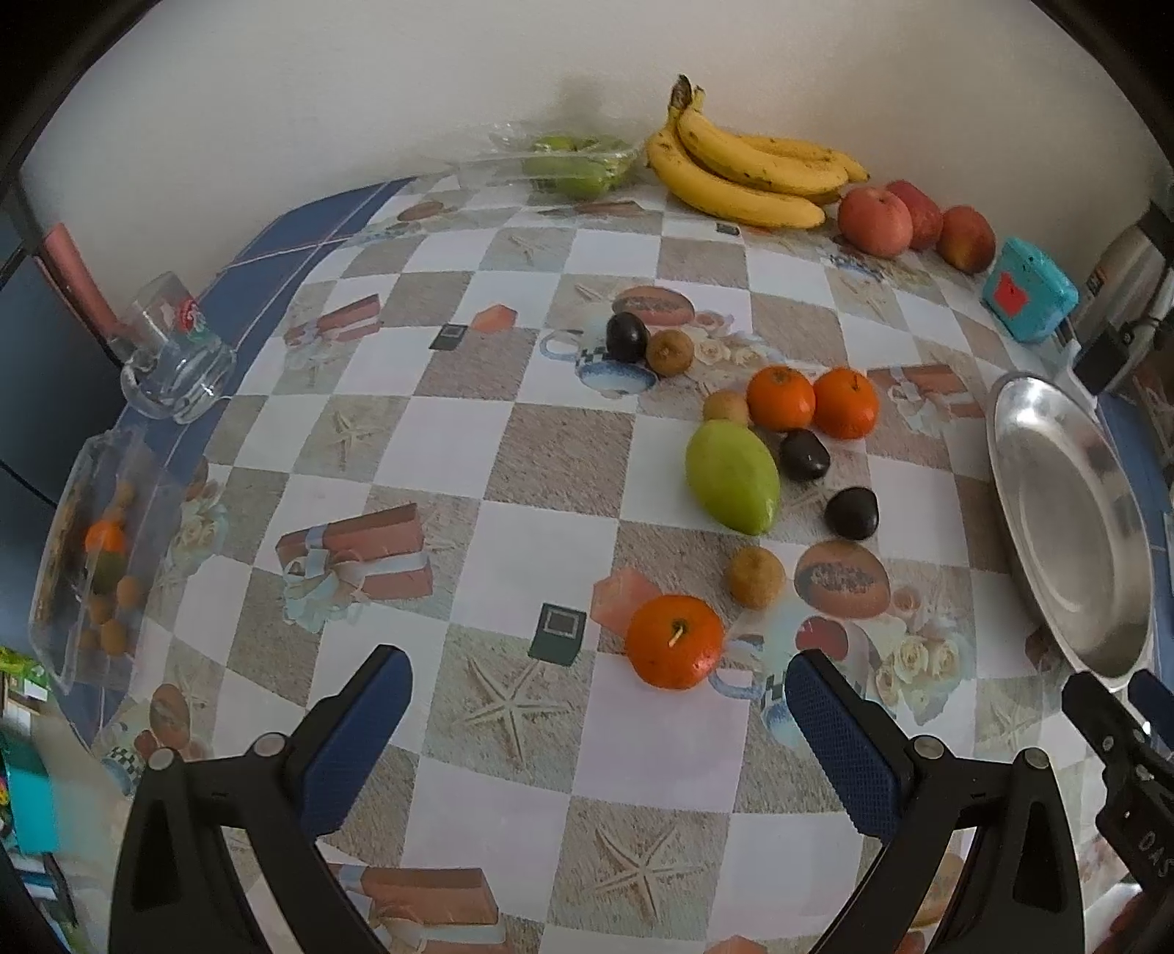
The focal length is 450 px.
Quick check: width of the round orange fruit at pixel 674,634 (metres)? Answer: Looks like 0.036 metres.
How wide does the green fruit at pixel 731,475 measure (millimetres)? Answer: 49 millimetres, roughly.
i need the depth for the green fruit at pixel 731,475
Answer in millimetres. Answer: That's 178 millimetres.
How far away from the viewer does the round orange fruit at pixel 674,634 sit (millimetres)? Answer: Approximately 154 millimetres.
